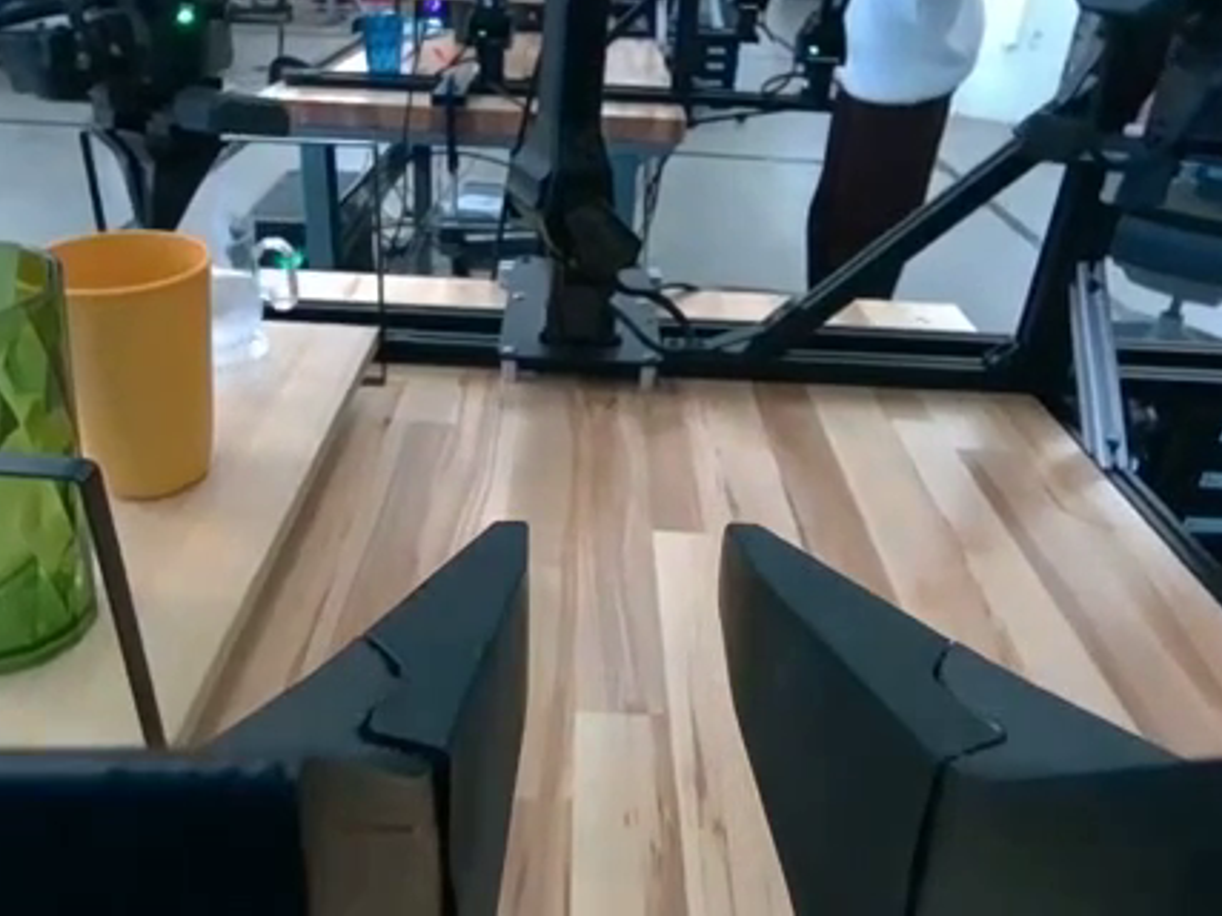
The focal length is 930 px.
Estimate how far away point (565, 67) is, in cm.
63.3
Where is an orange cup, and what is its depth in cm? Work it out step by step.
Position in the image: (138, 427)
Edges: (128, 232), (166, 492)
Size in pixels = √((166 - 128)² + (492 - 232)²) = 263 px
Physical size ≈ 13.5 cm
Distance = focal length × physical size / size in pixels = 930 × 13.5 / 263 = 47.7 cm
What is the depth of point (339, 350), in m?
0.65
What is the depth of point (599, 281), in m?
0.71
